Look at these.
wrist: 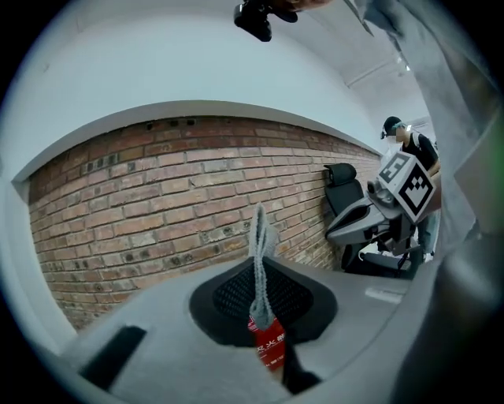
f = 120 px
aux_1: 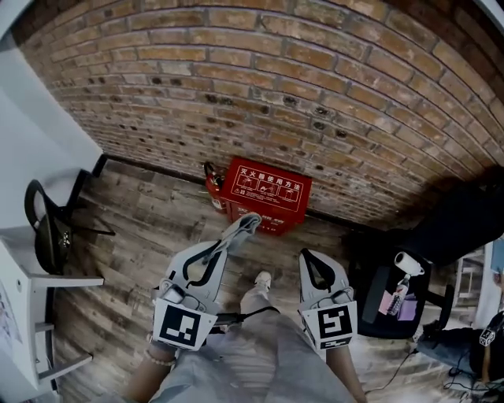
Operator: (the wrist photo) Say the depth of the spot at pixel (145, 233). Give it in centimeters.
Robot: It's about 36 centimetres away.
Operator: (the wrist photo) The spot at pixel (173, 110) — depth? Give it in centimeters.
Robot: Somewhere near 35 centimetres.
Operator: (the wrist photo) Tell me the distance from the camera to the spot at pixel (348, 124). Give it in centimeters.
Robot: Roughly 95 centimetres.
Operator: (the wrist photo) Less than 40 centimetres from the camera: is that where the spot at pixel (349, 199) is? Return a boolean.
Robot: false
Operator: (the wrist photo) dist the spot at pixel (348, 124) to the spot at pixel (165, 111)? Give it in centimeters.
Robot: Close to 156 centimetres.
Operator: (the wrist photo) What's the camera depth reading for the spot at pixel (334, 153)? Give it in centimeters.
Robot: That's 97 centimetres.
